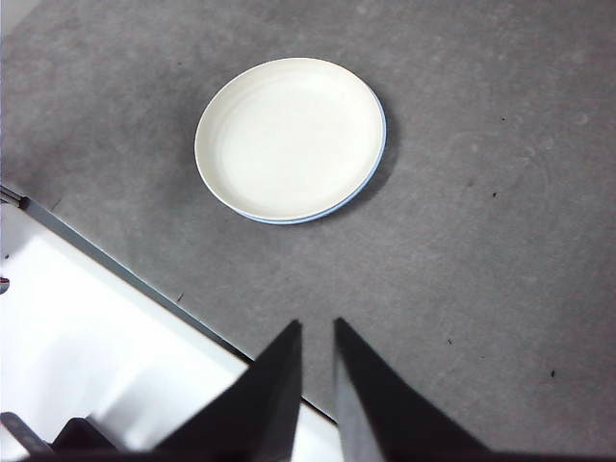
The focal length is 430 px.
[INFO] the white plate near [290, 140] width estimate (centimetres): 19.6
